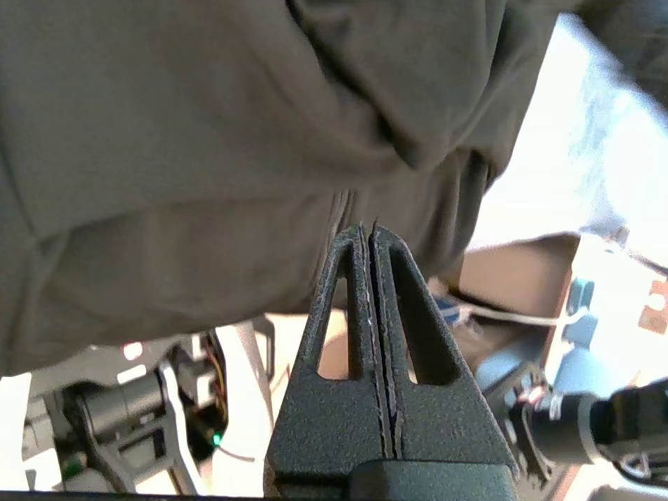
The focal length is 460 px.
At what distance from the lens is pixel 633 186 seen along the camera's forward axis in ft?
3.914

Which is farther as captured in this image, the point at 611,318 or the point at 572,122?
the point at 611,318

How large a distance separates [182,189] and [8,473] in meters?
0.565

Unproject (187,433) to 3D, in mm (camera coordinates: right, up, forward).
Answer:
(-265, -331, 821)

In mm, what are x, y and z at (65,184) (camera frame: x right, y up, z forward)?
(-123, 30, 207)

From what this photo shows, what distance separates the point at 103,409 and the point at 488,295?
124.0 cm

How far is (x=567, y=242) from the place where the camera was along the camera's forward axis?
132.8cm

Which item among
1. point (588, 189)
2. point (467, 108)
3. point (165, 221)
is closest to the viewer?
point (165, 221)

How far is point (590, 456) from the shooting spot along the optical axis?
51.5 cm

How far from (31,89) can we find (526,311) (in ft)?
4.872

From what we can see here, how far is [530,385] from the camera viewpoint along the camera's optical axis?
0.609 m

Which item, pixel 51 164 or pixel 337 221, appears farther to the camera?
pixel 337 221

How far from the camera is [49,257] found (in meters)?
0.217

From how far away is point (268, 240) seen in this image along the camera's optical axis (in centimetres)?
35.1

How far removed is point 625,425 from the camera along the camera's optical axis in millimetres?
478

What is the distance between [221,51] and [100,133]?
0.076 meters

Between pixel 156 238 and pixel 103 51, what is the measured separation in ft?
0.347

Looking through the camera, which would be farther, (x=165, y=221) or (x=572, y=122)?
(x=572, y=122)

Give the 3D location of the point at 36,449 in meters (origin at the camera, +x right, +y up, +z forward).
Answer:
(-0.413, -0.276, 0.619)

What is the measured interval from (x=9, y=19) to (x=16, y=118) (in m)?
0.038

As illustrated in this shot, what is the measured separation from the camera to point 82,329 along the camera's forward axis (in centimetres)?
26.5

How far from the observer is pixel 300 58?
0.826 feet

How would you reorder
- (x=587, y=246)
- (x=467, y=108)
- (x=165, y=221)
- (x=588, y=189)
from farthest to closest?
(x=587, y=246) > (x=588, y=189) > (x=467, y=108) > (x=165, y=221)
